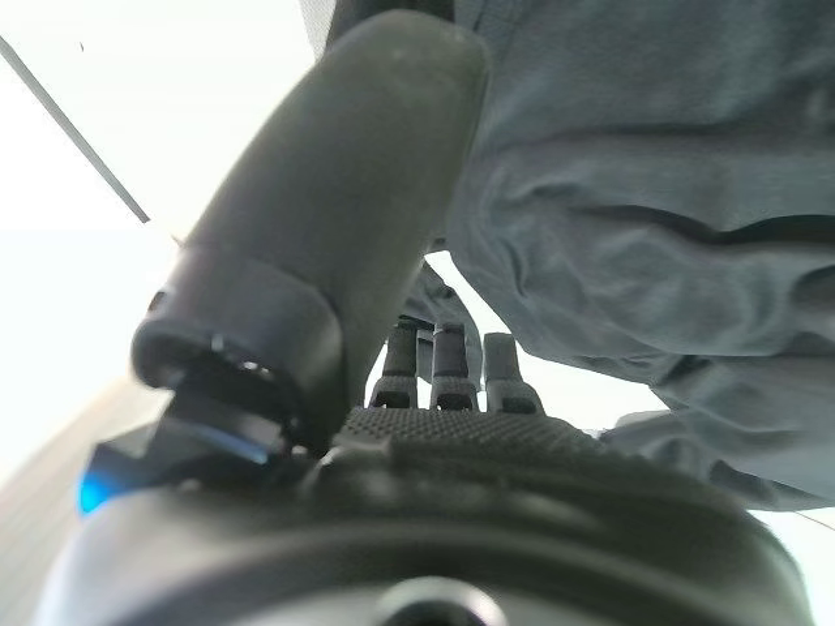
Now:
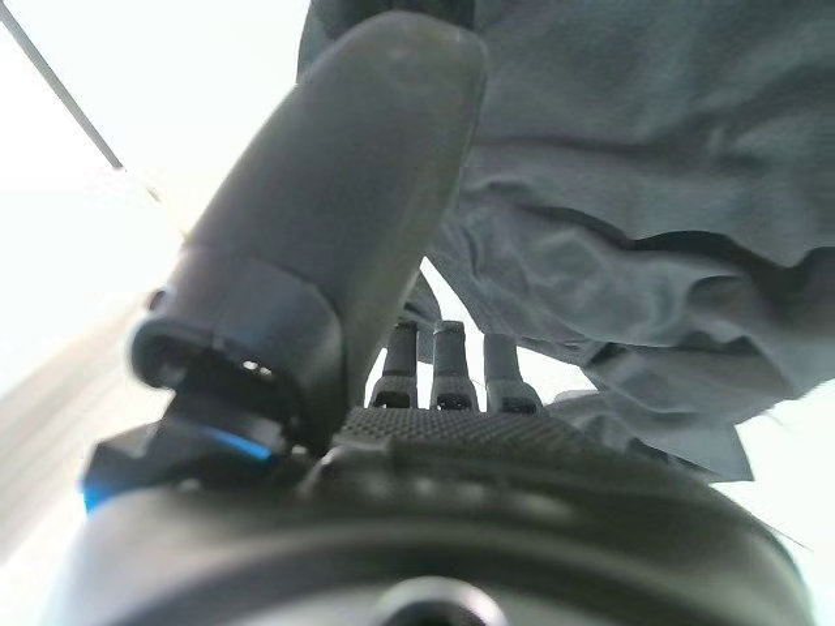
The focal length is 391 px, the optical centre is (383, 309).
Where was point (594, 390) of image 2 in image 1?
[666, 411]
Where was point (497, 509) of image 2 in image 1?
on the gripper
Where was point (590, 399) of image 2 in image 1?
[661, 421]
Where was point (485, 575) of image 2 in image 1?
on the gripper
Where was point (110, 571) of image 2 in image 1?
on the gripper
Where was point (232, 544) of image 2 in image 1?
on the gripper
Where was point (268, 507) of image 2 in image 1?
on the gripper
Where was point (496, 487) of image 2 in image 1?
on the gripper
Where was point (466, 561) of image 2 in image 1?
on the gripper
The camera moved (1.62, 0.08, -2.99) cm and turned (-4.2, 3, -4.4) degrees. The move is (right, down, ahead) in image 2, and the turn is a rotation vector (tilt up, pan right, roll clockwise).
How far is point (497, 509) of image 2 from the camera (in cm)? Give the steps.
Match in image 1: it moves with the camera, so can't triangulate
Estimated depth ≈ 4.6 cm
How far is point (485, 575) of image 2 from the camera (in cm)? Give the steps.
Match in image 1: it moves with the camera, so can't triangulate
Estimated depth ≈ 4.2 cm
